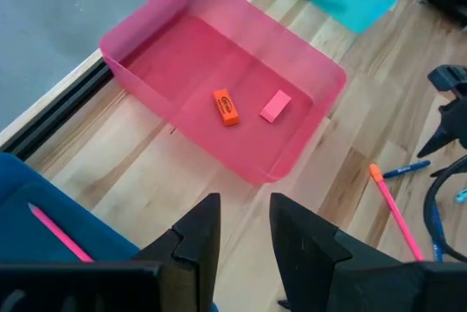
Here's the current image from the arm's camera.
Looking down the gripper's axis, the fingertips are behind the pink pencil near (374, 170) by 26.4 centimetres.
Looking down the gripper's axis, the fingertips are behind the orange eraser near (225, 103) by 28.1 centimetres.
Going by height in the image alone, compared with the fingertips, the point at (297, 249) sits lower.
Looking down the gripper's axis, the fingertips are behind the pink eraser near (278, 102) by 30.0 centimetres.
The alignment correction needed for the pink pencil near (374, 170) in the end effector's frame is 19.9 centimetres right and 9.2 centimetres down.
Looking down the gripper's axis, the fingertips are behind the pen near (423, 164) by 28.4 centimetres.
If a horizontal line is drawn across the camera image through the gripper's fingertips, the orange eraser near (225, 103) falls above it.
